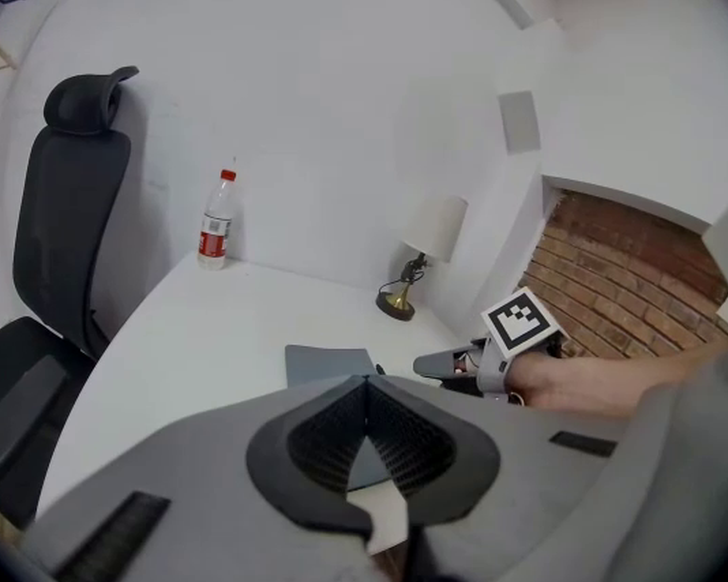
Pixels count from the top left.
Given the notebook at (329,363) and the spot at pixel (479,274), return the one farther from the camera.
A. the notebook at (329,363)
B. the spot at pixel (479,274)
B
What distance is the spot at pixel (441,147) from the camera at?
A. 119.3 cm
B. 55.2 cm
B
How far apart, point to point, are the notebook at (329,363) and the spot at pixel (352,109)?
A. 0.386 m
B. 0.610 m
B
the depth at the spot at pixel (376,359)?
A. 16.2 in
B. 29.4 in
A
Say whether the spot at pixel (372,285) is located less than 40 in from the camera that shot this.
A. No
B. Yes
B
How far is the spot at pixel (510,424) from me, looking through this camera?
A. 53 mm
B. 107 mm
A
